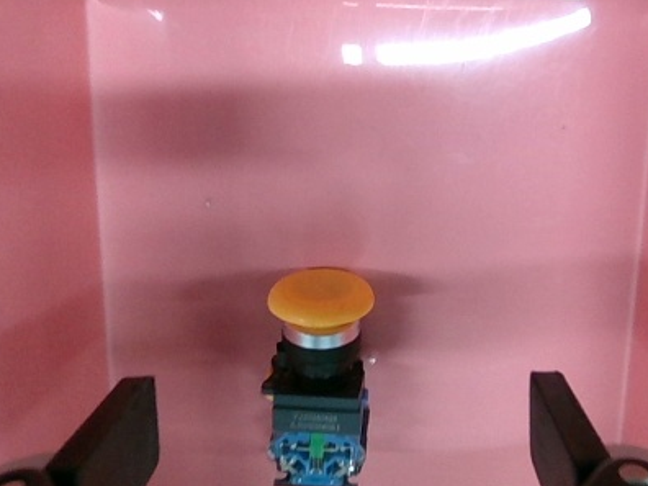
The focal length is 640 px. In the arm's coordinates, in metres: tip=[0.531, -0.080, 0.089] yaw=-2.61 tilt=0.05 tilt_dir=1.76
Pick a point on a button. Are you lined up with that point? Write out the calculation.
Button: pixel (318, 372)
Going straight down, the gripper lands at: (358, 274)
Error right in the image: about -0.015 m
Error up in the image: about -0.029 m
Image right, in the arm's axes = (cos(yaw), sin(yaw)) = (cos(-2.61), sin(-2.61)) = (-0.862, -0.507)
Image up, in the arm's axes = (-sin(yaw), cos(yaw)) = (0.507, -0.862)
Move = error right * image right + error up * image up = -0.015 * (-0.862, -0.507) + (-0.029) * (0.507, -0.862) = (-0.002, 0.033) m
New position = tip + move = (0.531, -0.080) + (-0.002, 0.033) = (0.529, -0.047) m
Distance to move = sqrt((-0.002)^2 + 0.033^2) = 0.033 m
Lined up (within 0.02 m)? 0.033 >= 0.02, so no
